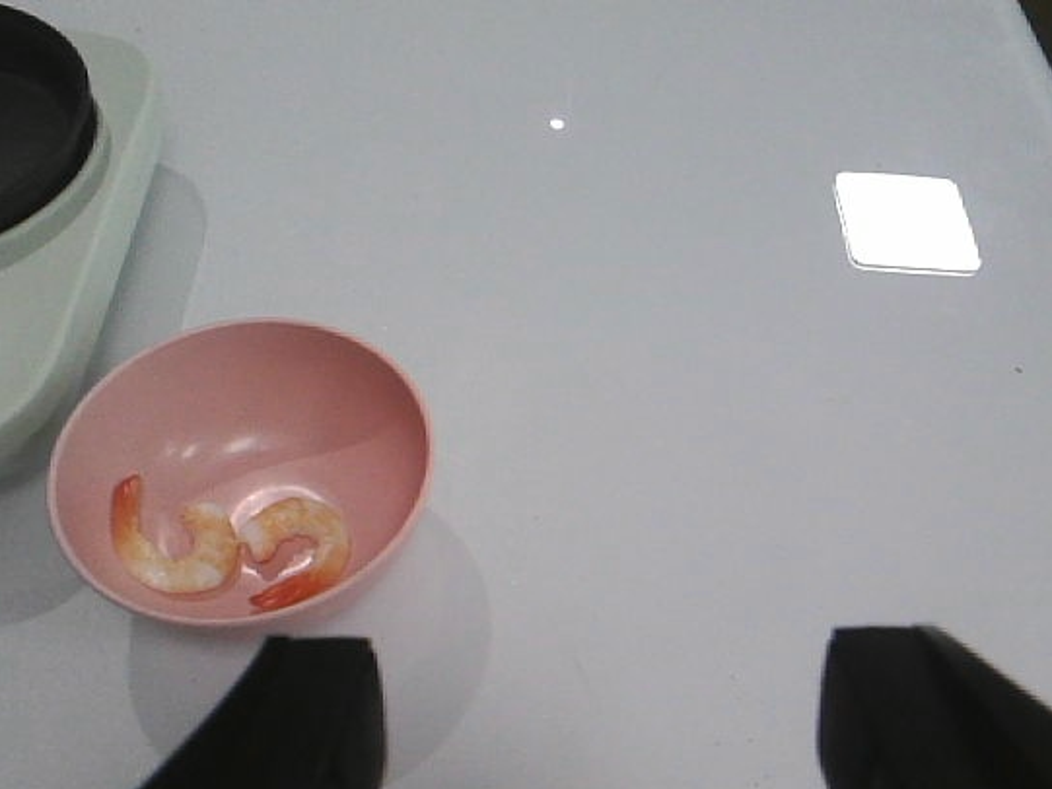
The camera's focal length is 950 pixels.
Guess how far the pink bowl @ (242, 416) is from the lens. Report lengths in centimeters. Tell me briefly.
From the viewpoint of this photo, the pink bowl @ (242, 416) is 39.9 cm away.
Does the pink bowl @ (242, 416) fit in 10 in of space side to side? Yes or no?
Yes
